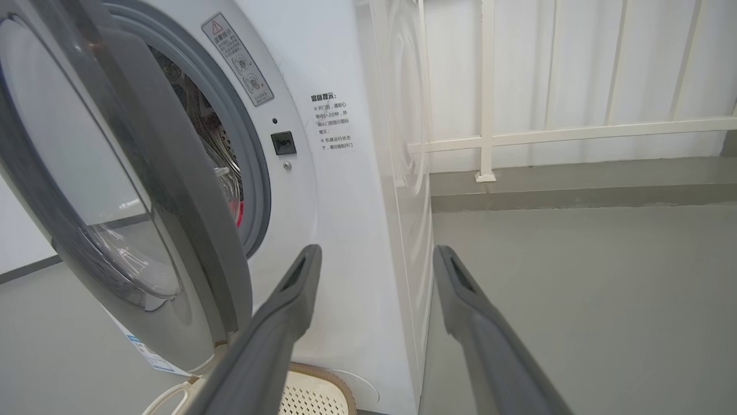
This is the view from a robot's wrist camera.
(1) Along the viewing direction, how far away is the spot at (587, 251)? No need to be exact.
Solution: The camera is 71 cm from the spot at (587, 251).
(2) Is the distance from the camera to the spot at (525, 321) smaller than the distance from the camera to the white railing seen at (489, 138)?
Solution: yes
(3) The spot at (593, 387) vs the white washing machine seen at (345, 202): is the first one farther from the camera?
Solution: yes
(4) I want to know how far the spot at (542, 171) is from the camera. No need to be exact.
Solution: About 105 cm from the camera.
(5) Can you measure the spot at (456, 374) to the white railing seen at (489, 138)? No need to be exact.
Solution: I'd say 79 cm.
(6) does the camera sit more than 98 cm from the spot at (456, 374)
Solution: no
